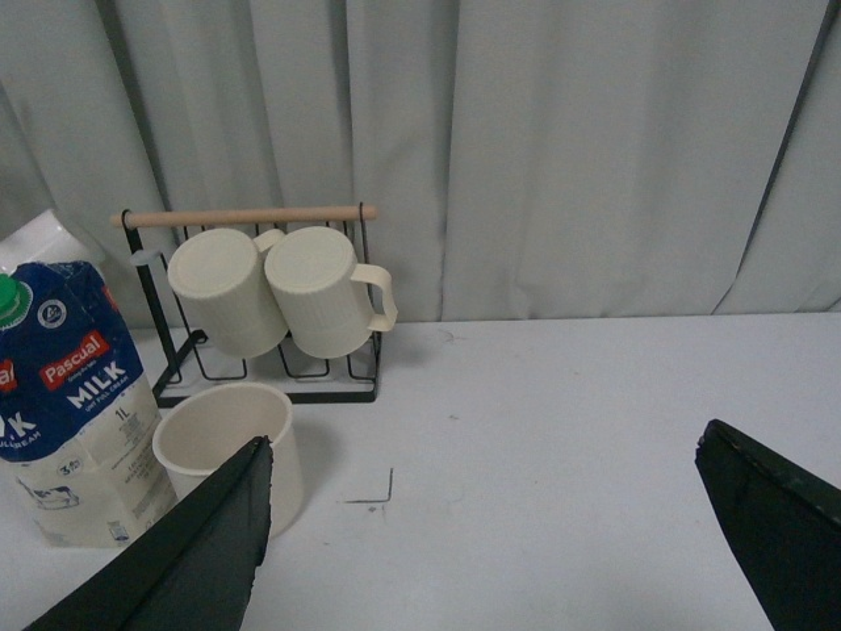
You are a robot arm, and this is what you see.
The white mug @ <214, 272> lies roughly 373 mm from the fingertips.
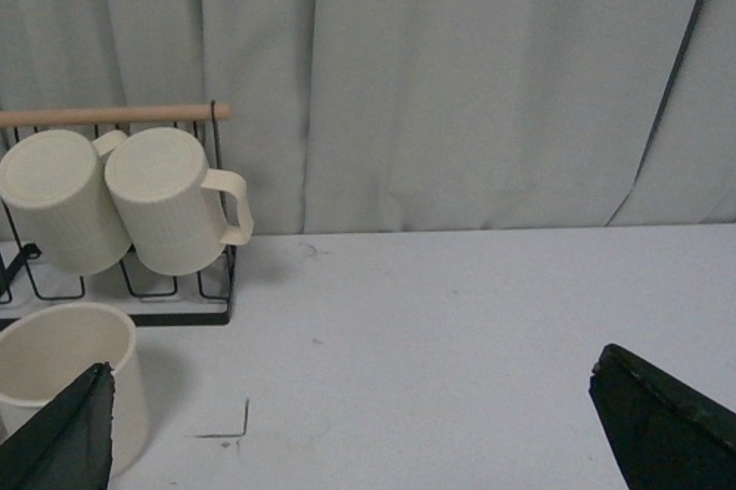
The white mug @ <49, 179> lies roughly 373 mm from the fingertips.
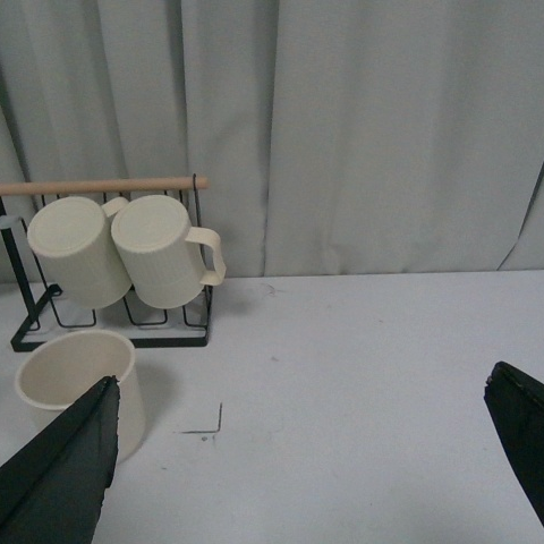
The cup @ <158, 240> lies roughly 336 mm from the fingertips.
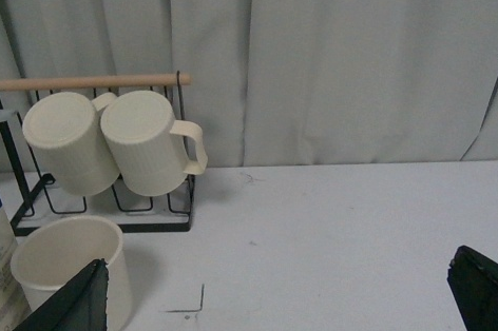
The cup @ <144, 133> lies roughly 336 mm from the fingertips.
